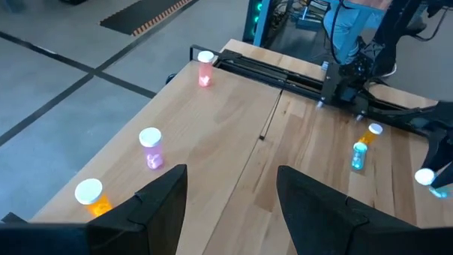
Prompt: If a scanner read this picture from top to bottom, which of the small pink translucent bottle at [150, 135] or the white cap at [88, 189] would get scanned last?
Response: The white cap

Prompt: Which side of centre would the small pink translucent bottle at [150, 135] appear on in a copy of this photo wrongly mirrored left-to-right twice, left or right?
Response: Left

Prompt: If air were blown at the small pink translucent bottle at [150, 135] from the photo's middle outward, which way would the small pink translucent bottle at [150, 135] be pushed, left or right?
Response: Left

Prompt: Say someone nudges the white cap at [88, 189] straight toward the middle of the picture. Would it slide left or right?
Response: Right

